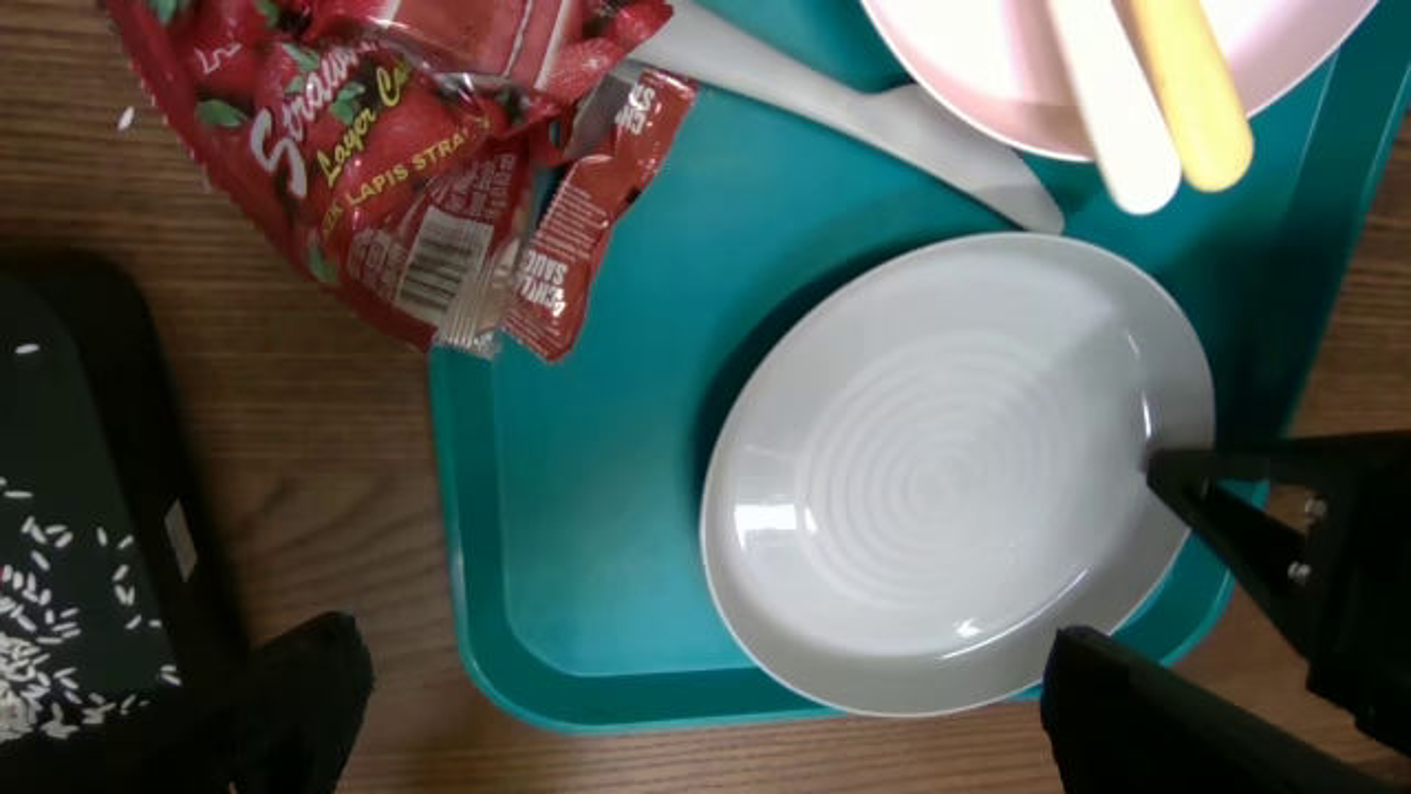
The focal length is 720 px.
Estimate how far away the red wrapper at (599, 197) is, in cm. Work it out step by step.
Real size ≈ 8.4 cm
Edges: (527, 344), (660, 73)
Size in the image = sqrt((660 - 527)^2 + (344 - 73)^2) = 302 px
Distance = focal length * real size / size in the image = 720 * 8.4 / 302 = 20.0 cm
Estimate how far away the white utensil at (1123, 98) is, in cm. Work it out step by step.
Real size ≈ 2.0 cm
Edges: (1080, 113), (1149, 90)
Size in the image = sqrt((1149 - 1080)^2 + (113 - 90)^2) = 73 px
Distance = focal length * real size / size in the image = 720 * 2.0 / 73 = 19.7 cm
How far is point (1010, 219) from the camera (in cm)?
22.9
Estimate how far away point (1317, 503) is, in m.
0.206
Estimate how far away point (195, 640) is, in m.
0.213
